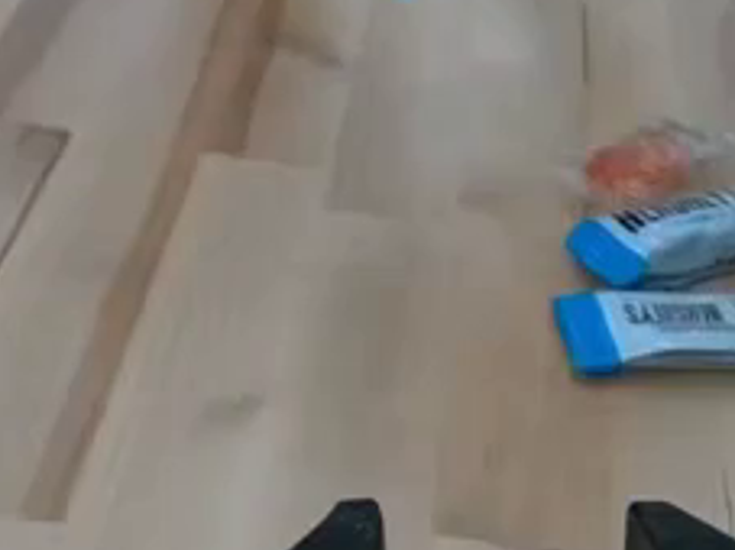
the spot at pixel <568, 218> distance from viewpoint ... 359 mm.
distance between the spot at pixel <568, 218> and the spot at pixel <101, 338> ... 161 mm.
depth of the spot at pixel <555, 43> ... 449 mm.
